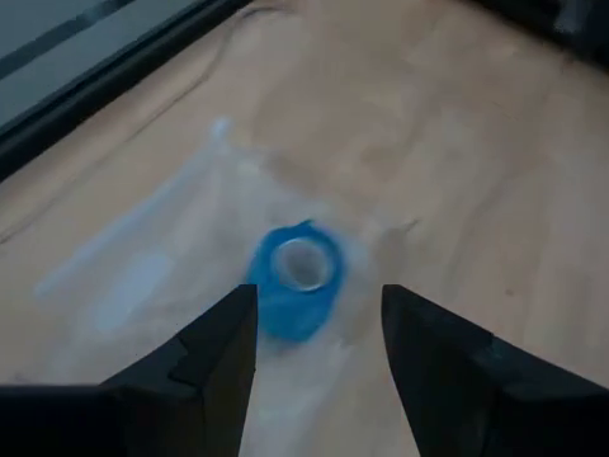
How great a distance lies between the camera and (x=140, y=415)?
37 mm

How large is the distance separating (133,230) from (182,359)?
21.7 cm

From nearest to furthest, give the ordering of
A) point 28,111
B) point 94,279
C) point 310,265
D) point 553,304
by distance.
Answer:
1. point 310,265
2. point 94,279
3. point 28,111
4. point 553,304

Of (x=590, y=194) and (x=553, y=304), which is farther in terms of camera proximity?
(x=590, y=194)

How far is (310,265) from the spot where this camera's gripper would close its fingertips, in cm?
10.0

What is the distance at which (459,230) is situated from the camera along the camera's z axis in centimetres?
32.3

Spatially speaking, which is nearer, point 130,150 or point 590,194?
point 130,150

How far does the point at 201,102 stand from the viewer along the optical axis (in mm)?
331

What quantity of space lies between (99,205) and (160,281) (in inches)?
2.72

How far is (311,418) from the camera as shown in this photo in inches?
8.98

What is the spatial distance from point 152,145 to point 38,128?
74 mm

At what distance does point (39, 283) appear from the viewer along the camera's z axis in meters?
0.229

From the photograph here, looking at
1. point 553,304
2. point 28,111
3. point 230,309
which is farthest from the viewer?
point 553,304

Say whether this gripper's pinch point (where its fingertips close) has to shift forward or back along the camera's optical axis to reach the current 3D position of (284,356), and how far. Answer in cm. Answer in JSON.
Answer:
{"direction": "forward", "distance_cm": 13.2}

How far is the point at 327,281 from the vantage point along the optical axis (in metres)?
0.207

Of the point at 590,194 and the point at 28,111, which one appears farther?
the point at 590,194

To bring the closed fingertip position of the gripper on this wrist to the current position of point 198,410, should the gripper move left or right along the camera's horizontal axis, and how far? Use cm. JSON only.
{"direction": "left", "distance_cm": 1.8}

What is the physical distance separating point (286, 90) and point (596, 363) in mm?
312

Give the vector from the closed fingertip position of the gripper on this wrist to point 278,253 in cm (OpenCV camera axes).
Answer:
(-1.7, -0.7, 9.9)

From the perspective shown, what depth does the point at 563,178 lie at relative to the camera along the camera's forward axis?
382mm

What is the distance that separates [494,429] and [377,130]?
0.322m

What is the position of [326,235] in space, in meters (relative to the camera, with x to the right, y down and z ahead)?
(0.011, 0.004, 0.219)

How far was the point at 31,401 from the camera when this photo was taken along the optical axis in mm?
33

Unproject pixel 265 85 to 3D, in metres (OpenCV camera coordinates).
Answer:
(-0.034, -0.124, 0.357)

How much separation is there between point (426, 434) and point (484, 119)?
379 mm

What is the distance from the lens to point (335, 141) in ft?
1.121

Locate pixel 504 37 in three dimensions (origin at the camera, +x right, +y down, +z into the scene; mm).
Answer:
(231, -221, 487)
